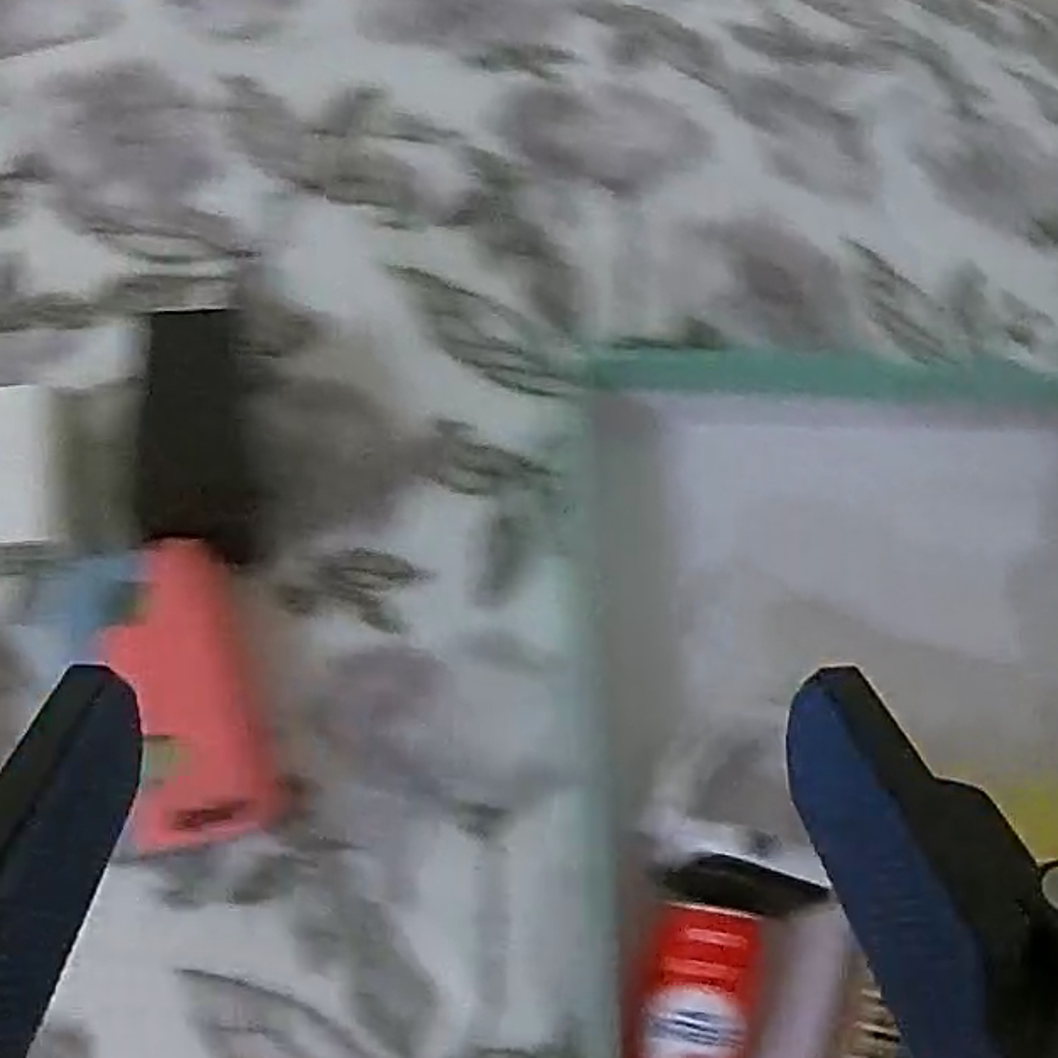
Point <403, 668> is 0.0 inches above the bed.
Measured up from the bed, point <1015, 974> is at 6.7 inches.
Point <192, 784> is 0.7 inches above the bed.
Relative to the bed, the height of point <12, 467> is 1.0 inches.
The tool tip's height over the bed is 4.3 inches.
